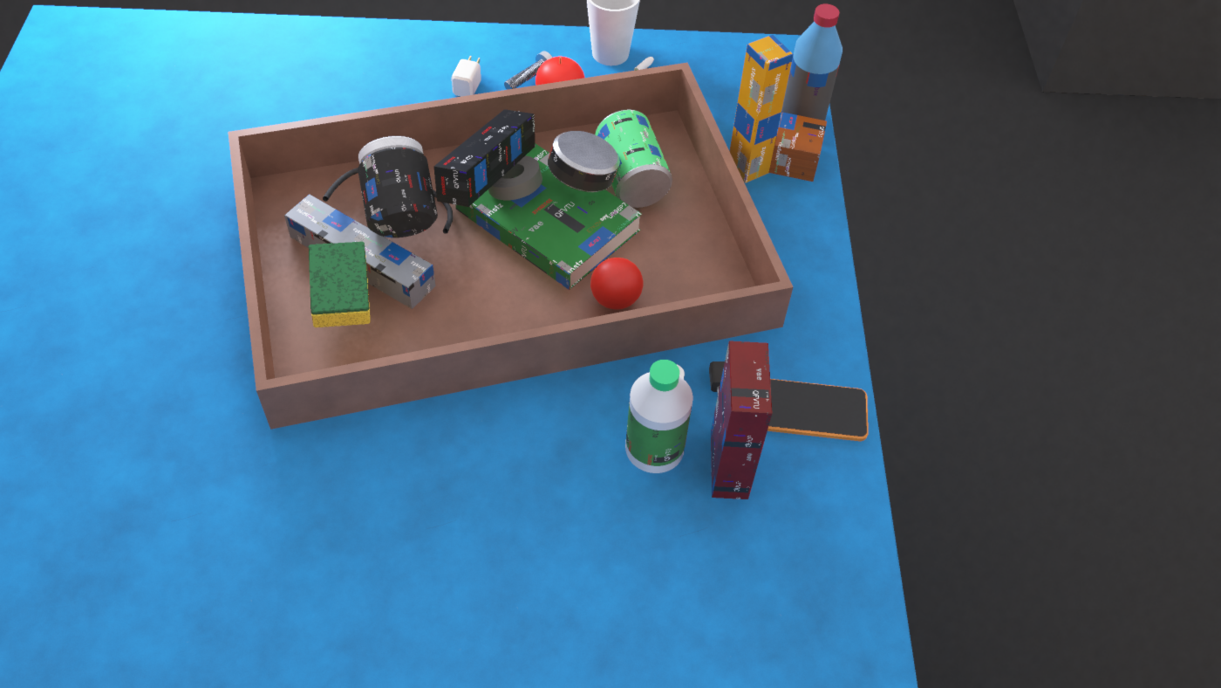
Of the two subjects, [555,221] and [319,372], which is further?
[555,221]

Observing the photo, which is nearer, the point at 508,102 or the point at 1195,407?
the point at 508,102

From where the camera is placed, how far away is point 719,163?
56.84 inches

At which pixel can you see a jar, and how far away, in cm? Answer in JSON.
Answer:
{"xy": [396, 187], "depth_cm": 132.0}

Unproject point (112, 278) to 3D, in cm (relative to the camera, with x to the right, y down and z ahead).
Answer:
(-59.7, -7.8, 137.0)

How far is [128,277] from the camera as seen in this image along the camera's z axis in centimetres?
137.3

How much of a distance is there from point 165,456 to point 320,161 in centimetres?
45.0

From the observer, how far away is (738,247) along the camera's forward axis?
143.5 cm

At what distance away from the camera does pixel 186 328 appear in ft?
4.366

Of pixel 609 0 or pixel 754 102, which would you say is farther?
pixel 609 0

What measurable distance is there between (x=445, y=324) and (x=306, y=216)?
0.721 feet

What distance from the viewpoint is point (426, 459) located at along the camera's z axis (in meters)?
1.239

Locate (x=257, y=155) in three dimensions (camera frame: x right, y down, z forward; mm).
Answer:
(-447, -238, 1448)

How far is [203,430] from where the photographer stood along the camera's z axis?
49.22 inches

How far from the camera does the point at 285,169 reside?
147.9 cm

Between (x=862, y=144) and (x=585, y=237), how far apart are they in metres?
1.223

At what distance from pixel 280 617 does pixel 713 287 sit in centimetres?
62.4

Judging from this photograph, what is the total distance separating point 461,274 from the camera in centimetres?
139.2
